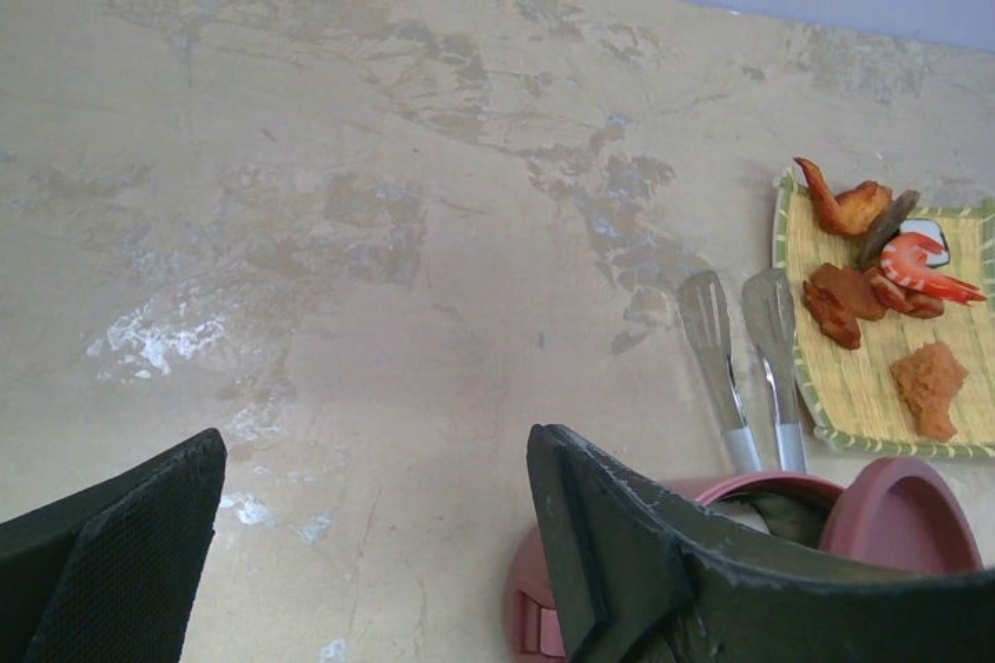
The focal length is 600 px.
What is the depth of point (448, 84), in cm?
45.9
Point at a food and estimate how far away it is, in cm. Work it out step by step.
Location: (927, 373)
Opposite edges: (918, 351), (956, 431)
Size in the image = sqrt((956 - 918)^2 + (431 - 351)^2) = 89 px
Real size: about 6.0 cm
Distance from the camera = focal length * real size / size in the image = 600 * 6.0 / 89 = 40.4 cm
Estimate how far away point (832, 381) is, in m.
0.437
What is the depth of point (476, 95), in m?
0.461
